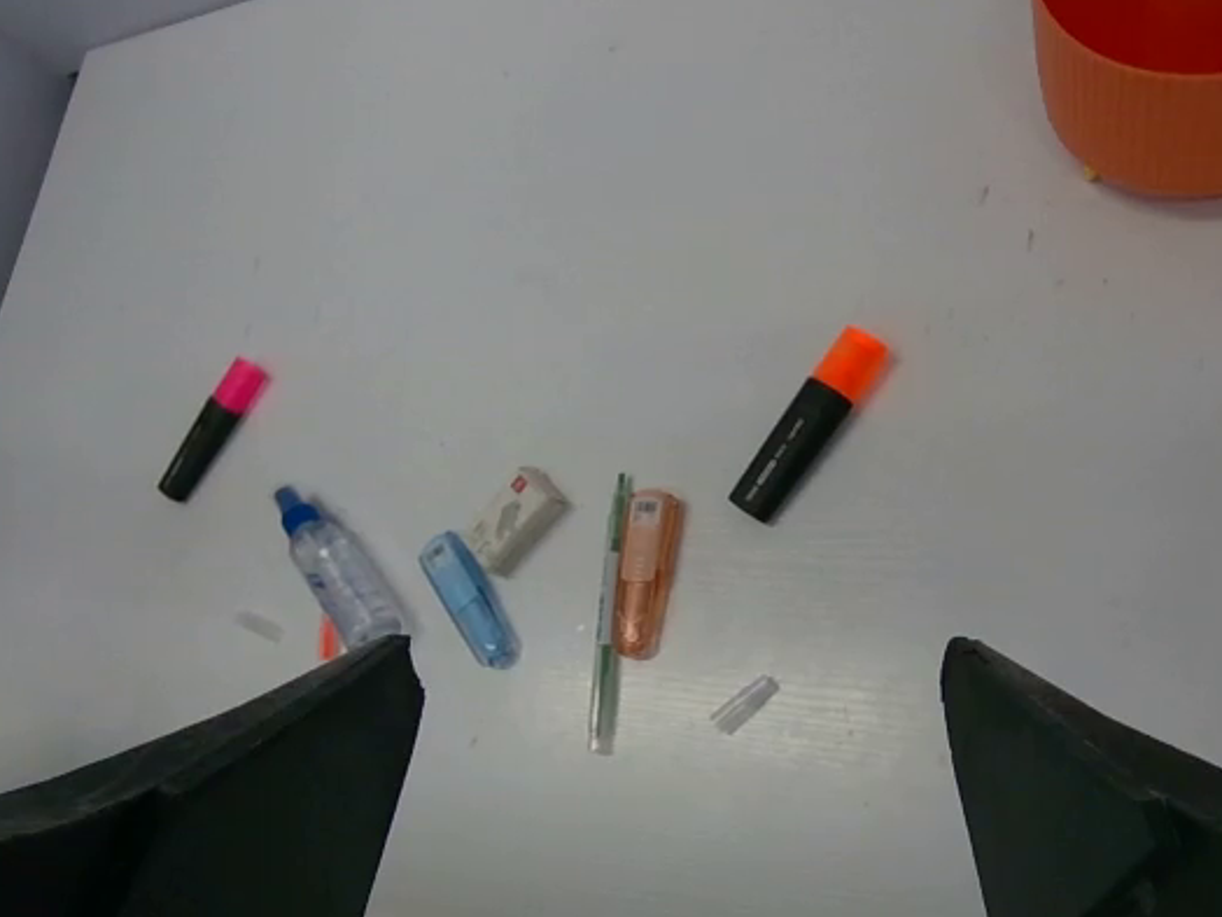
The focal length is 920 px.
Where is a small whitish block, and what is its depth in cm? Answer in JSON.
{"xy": [523, 512], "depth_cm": 48.8}
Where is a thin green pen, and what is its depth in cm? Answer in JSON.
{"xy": [607, 663], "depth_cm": 46.3}
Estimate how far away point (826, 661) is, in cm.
42.2
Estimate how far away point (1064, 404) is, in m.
0.413
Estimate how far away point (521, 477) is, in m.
0.495
